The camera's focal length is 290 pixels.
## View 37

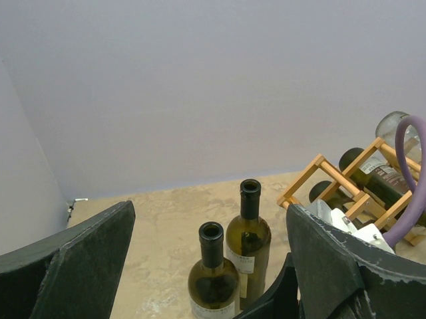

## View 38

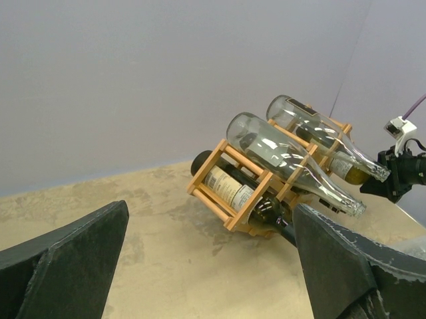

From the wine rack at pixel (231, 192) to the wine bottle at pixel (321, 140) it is 23.0 cm.
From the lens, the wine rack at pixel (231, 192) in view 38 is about 54.5 cm away.
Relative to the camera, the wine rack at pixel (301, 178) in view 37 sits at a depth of 54.6 cm.
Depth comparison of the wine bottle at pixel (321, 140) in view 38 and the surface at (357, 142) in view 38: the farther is the surface at (357, 142) in view 38.
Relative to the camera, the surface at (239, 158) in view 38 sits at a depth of 53.6 cm.
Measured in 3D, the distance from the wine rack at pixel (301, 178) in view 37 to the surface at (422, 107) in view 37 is 57.4 cm.
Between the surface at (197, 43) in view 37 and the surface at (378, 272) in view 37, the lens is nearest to the surface at (378, 272) in view 37.
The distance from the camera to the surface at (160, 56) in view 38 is 68.5 cm.
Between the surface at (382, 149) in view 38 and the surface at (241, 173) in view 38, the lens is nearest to the surface at (241, 173) in view 38.
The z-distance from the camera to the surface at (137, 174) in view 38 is 82.2 cm.
